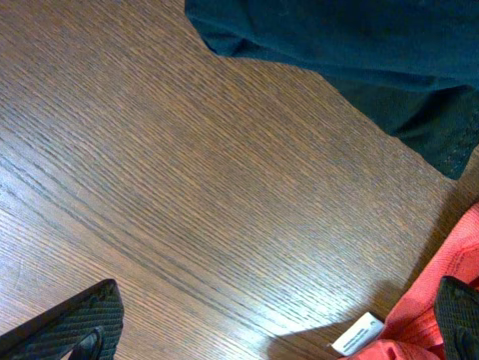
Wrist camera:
Hooking the dark garment near (430,61) and towing it leftward across the picture would take it which way, toward the centre or away from the centre? -> toward the centre
If the small white label near (365,329) were pushed to the left in the image, would it end up nearer the photo's centre? -> yes
